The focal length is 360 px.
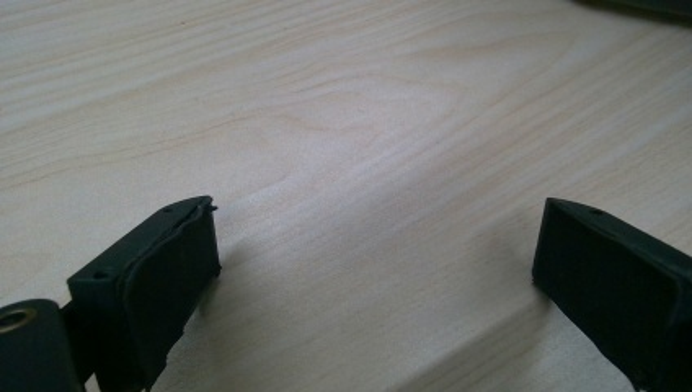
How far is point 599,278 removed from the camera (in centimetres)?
6.7

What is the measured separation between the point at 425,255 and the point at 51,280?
10.5cm

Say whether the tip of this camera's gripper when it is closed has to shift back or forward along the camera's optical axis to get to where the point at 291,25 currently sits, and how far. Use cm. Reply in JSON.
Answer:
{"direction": "forward", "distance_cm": 3.1}

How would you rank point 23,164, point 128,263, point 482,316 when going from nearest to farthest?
point 128,263, point 482,316, point 23,164

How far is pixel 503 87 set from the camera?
0.130m

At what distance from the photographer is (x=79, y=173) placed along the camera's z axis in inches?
4.48

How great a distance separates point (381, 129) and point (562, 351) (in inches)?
3.24

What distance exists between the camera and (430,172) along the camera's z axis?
0.373ft

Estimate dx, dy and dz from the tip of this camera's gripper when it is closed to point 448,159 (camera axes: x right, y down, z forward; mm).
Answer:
(24, -20, 2)

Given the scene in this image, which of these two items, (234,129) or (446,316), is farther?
(234,129)

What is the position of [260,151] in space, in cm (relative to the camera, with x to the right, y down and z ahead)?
(-2.8, -1.5, 11.7)

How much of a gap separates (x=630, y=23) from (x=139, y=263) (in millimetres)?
194

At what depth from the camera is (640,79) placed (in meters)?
0.132

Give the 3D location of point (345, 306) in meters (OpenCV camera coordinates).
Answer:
(0.000, 0.029, 0.095)

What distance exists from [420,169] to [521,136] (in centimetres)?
3.8

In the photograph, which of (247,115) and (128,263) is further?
(247,115)

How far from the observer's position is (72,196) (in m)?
0.110

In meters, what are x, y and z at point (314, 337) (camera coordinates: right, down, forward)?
(-0.008, 0.037, 0.092)

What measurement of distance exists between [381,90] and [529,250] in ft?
0.239

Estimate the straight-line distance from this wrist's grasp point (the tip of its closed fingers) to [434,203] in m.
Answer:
0.019

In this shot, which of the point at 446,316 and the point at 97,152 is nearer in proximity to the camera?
the point at 446,316

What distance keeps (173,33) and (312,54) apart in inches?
2.30

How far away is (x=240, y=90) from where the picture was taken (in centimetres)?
12.9

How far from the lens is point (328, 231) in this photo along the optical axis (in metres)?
0.105

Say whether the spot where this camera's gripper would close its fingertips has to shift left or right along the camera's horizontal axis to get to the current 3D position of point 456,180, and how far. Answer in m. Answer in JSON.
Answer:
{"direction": "right", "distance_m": 0.025}

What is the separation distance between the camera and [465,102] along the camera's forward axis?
127mm

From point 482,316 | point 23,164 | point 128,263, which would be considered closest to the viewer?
point 128,263
